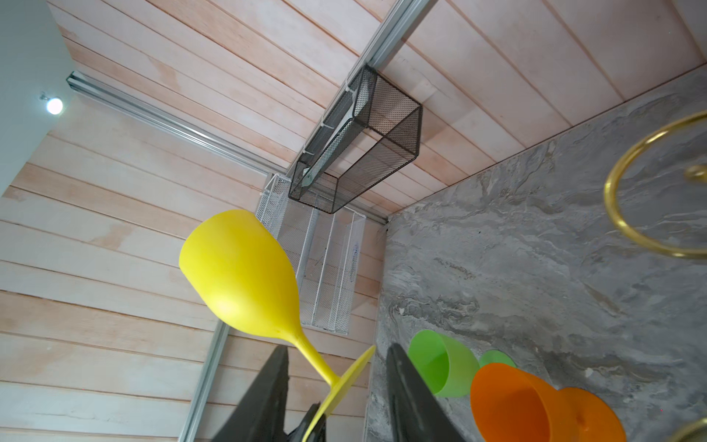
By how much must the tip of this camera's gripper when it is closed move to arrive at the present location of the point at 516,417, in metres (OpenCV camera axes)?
(0.219, 0.175, 0.202)

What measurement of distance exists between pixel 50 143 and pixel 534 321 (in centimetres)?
105.3

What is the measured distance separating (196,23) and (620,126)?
0.738 meters

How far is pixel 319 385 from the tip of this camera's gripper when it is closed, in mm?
727

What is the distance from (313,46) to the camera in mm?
452

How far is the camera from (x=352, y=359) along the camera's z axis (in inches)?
30.15

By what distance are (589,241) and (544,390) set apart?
0.250 metres

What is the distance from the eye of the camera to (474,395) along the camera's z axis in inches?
11.71

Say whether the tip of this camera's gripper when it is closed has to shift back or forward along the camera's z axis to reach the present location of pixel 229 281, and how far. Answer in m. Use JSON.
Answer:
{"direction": "forward", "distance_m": 0.105}

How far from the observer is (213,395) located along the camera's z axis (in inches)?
23.11

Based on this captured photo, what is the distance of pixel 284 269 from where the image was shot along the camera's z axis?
21.8 centimetres

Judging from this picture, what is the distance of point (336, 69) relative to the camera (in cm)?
48.1

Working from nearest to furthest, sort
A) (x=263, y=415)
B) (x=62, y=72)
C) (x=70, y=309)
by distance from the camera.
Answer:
(x=263, y=415)
(x=70, y=309)
(x=62, y=72)

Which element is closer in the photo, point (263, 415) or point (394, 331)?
point (263, 415)

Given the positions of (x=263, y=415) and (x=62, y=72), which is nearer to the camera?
(x=263, y=415)

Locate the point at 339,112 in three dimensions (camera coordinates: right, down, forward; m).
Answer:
(0.006, -0.199, 0.498)

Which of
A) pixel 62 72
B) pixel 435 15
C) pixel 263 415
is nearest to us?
pixel 263 415

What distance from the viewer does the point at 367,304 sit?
0.838 metres

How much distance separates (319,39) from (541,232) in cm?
50.8

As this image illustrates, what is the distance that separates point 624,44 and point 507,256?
13.13 inches

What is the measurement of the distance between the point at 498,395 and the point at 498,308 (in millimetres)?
191

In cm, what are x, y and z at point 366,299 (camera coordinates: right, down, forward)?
(10.1, 26.3, 84.1)

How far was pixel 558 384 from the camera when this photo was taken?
13.99 inches

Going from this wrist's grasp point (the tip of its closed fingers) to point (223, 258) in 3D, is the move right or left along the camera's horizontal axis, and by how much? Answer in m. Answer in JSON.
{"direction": "left", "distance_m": 0.092}

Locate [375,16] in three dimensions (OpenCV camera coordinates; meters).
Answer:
(0.062, -0.298, 0.391)

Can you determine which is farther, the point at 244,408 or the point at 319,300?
the point at 319,300

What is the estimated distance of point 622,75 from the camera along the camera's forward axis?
1.245 ft
